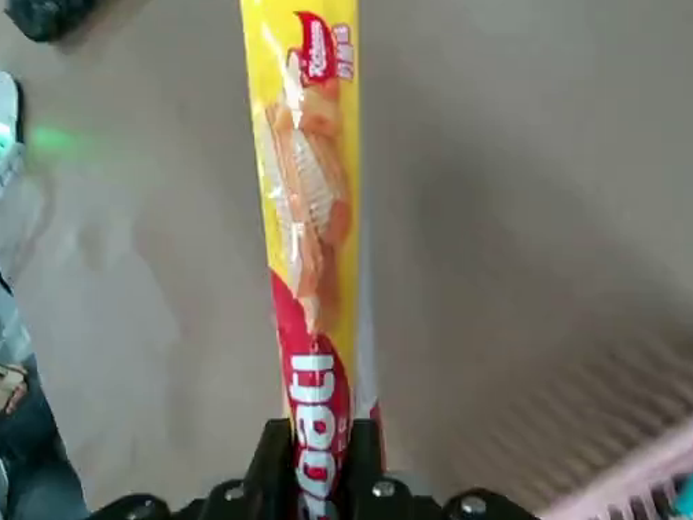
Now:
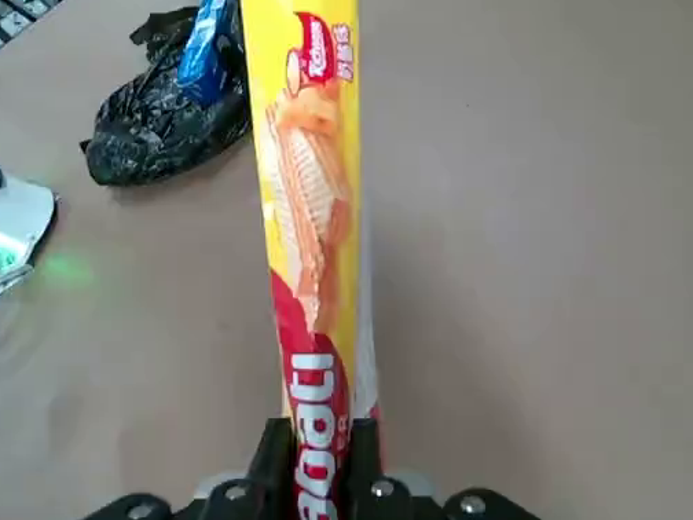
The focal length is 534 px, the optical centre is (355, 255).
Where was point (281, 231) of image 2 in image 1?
moved
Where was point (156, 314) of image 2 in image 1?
[125, 130]
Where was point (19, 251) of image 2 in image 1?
[5, 132]
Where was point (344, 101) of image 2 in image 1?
moved
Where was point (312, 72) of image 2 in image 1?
moved
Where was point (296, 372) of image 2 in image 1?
moved
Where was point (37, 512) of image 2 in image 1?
[101, 316]
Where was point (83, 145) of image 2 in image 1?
[7, 11]
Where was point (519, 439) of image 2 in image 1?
[429, 81]
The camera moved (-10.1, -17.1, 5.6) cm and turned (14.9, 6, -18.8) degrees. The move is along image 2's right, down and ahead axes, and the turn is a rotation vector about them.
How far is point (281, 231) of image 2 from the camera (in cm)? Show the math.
In image 1: it moved, so can't triangulate
Depth ≈ 11.5 cm
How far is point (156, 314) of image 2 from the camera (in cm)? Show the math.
In image 1: (125, 130)
Lens distortion: small
Without the rotation = (125, 130) rotated by (-14.9, -6, 18.8) degrees = (100, 190)
Shift in y = 190 − 314 = -124 px
Pixels from centre = 190 − 255 = -65 px
Depth = (focal length × move down − pixels from centre × move ahead) / shift = (534 × (-17.1) − (-65) × 5.6) / (-124) = (-9131.4 − (-364)) / (-124) = -8767.4 / (-124) = 70.7 cm
